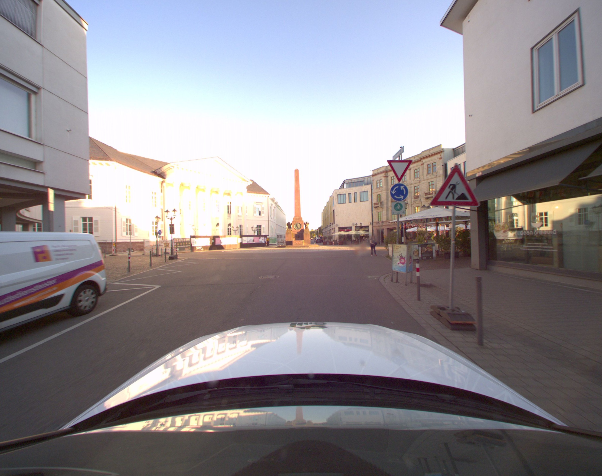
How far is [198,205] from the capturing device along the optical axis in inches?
1828

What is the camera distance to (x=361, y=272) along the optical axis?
9.55m

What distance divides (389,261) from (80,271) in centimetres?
1346

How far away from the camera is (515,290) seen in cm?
599

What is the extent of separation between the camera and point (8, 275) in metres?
3.56

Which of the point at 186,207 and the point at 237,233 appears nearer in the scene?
the point at 186,207

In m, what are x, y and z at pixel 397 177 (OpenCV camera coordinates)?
(3.05, -1.93, 7.43)

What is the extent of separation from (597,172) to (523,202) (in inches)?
205

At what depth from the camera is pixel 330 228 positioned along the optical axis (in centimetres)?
7444

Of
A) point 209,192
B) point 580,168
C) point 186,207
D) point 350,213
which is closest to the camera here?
point 580,168

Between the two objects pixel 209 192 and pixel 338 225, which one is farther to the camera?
pixel 338 225

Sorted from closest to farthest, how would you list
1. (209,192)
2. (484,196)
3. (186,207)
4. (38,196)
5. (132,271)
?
(484,196), (38,196), (132,271), (186,207), (209,192)

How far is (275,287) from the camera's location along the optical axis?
689cm

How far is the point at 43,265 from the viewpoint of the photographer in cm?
414

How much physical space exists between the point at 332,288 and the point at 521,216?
49.9 metres

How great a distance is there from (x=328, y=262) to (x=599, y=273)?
32.0 feet

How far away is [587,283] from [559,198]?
3.49 meters

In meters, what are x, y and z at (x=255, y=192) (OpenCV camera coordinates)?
(-12.92, -11.20, 58.05)

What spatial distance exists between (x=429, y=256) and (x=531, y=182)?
7193 millimetres

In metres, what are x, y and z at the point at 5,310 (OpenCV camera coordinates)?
(-4.61, 1.11, 3.47)

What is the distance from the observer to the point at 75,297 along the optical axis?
15.3ft

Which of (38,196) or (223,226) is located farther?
(223,226)

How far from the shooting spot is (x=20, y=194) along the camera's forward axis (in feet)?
28.9
